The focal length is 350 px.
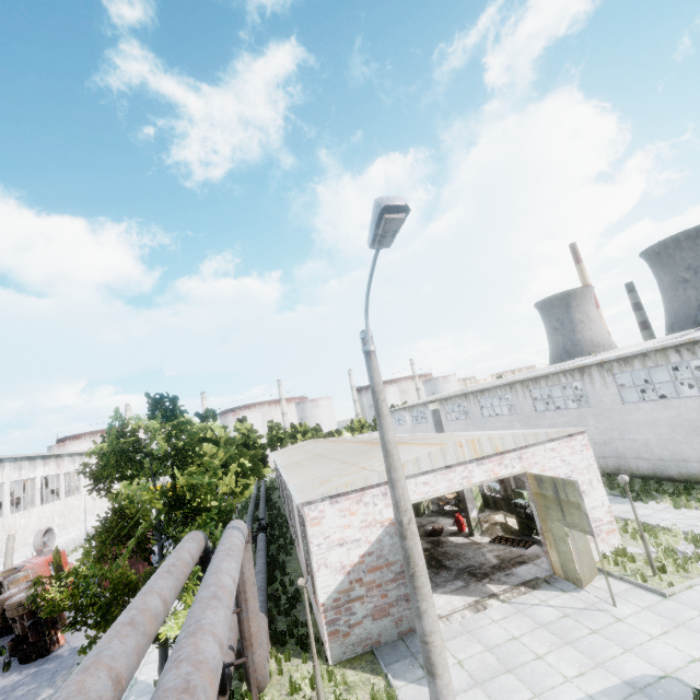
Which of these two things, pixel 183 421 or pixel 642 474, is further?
pixel 642 474

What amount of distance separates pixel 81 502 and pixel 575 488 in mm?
47610

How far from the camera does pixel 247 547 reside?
9.64 m

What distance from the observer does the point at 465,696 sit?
896 cm

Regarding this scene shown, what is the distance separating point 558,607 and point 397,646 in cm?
554

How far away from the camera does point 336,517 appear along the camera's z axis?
12227 mm

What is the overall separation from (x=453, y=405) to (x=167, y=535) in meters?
43.0

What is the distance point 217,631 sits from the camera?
4.05 m

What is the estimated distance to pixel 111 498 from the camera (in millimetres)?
9500

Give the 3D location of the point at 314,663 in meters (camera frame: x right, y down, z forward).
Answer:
(-0.95, 8.33, 9.30)

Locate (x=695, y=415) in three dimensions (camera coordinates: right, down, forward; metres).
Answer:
(19.43, 3.66, 19.70)

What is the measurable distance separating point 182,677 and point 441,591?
542 inches

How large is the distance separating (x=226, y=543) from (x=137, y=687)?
1006 centimetres

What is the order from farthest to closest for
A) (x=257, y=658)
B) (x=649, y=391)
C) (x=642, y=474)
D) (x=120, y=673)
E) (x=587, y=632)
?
(x=649, y=391) > (x=642, y=474) > (x=587, y=632) > (x=257, y=658) > (x=120, y=673)

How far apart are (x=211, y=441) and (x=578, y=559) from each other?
790 inches

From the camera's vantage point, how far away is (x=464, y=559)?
1639cm

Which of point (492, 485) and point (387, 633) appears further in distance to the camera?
point (492, 485)

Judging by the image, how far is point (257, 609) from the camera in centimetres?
941

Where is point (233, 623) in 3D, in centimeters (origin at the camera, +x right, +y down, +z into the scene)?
(-412, 970, 1239)

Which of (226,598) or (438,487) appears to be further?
(438,487)

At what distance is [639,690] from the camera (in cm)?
816

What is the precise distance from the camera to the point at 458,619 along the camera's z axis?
39.8ft

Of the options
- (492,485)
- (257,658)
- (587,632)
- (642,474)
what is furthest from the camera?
(492,485)
